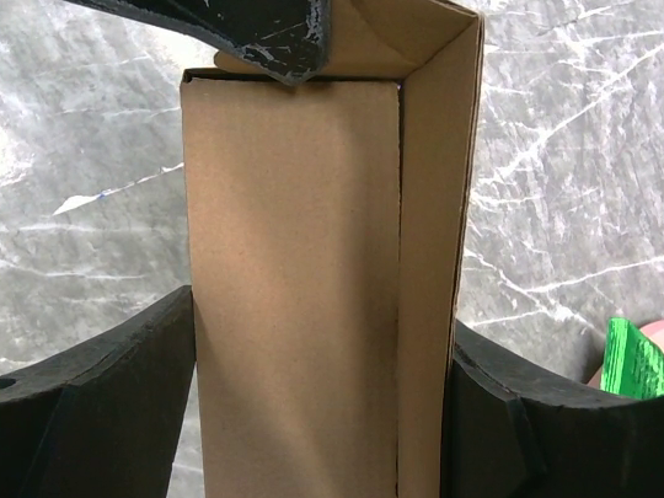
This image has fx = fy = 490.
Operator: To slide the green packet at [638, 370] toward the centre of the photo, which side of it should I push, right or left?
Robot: right
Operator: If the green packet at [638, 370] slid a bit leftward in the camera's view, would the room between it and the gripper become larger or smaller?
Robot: smaller
